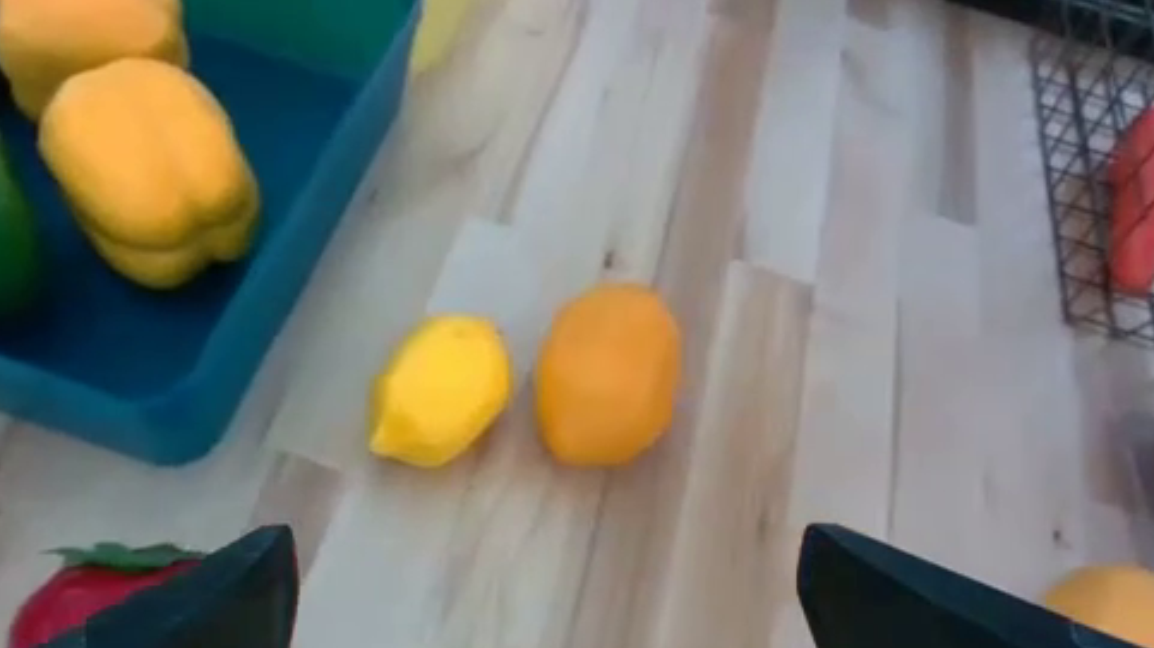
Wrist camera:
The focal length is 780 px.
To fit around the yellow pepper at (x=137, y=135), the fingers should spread 0.063 m.
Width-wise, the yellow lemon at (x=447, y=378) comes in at 0.043 m.
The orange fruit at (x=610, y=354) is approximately 0.056 m in width.
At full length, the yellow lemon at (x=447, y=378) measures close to 0.065 m.
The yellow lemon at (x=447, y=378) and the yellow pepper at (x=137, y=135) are 0.143 m apart.
